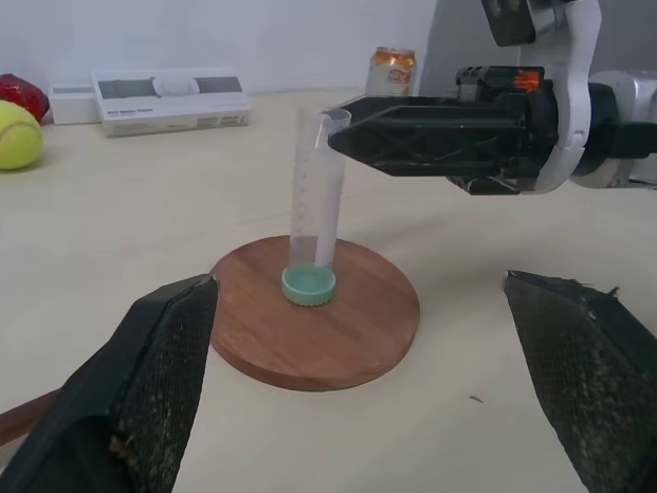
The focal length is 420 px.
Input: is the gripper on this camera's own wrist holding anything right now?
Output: No, its jaws are open and empty
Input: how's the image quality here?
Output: The scene is evenly and brightly lit, though the image is a little soft.
Input: Tell me the distance from the viewpoint to the spot at x=169, y=112. Answer in inches. No need to be exact. Reply in plain English.
Output: Looks like 20 inches.
Input: How far back from the lens is the spot at x=144, y=94 (inches)? No need to be exact. Reply in plain English.
Output: The camera is 20 inches from the spot at x=144, y=94.
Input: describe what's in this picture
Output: A clear tube with a green cap at its base stands upside down on a round brown wooden board on a pale tabletop, with another robot gripper at the tube's top and a tennis ball, a white box and a can in the background.
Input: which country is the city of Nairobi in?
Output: Nairobi is in Kenya.
Input: What's the as-the-crow-flies distance from the spot at x=144, y=94 to the cylinder at x=313, y=182 (inches)? No need to be exact. Reply in plain English.
Output: Looks like 16 inches.
